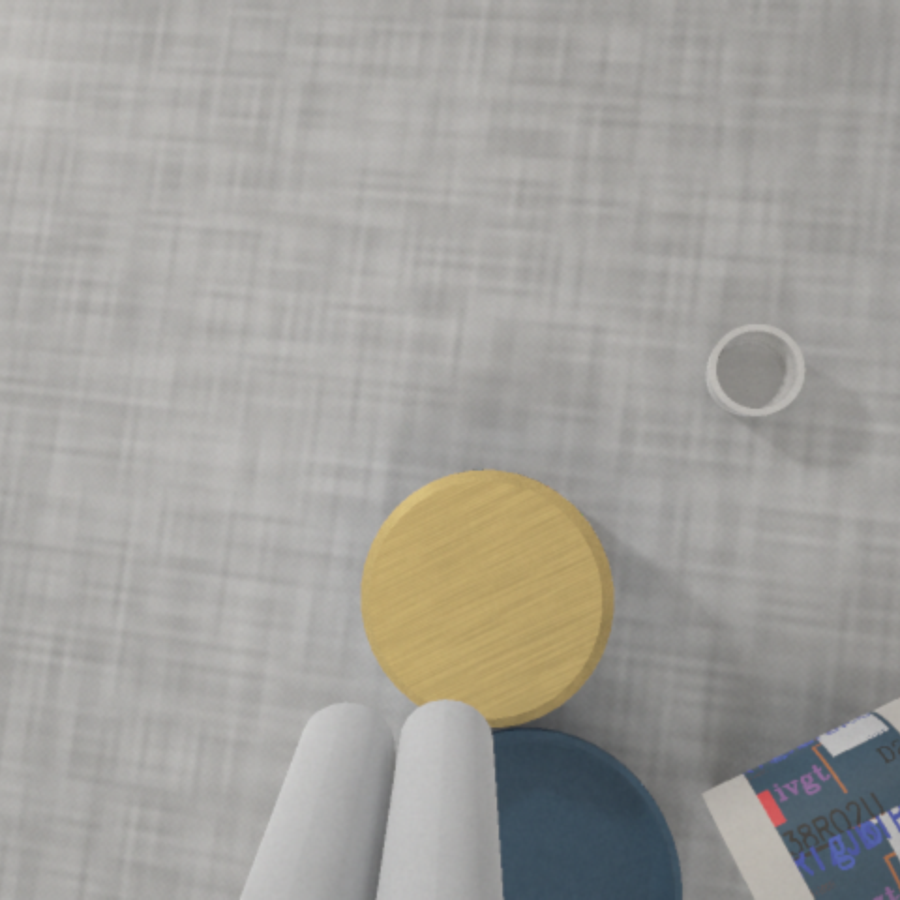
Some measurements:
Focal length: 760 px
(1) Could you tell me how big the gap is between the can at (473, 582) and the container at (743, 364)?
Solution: 2.5 inches.
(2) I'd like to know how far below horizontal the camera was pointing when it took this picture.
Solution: 80 deg.
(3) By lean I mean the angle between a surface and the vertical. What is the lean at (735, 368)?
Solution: 90 deg.
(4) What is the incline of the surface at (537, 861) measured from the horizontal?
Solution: 0 deg.
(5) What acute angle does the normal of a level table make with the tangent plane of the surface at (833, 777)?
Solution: 35 deg.
